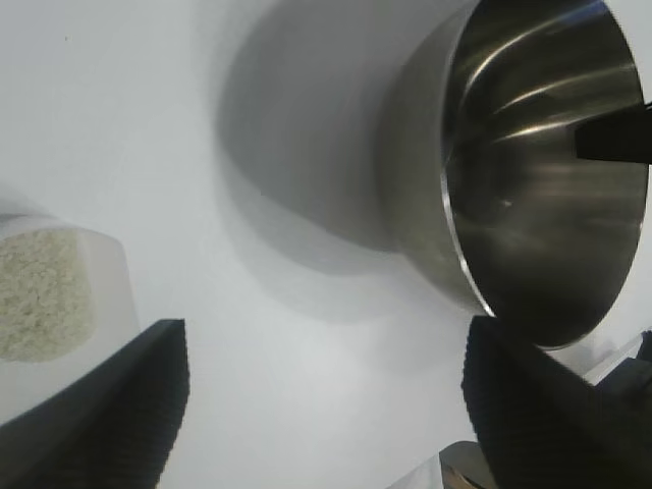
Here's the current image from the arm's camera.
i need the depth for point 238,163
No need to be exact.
Estimated at 12 inches.
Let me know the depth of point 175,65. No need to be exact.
Roughly 11 inches from the viewpoint.
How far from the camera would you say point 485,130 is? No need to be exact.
It's roughly 15 inches from the lens.
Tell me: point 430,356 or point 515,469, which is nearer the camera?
Point 515,469 is closest.
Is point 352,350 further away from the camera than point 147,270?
yes
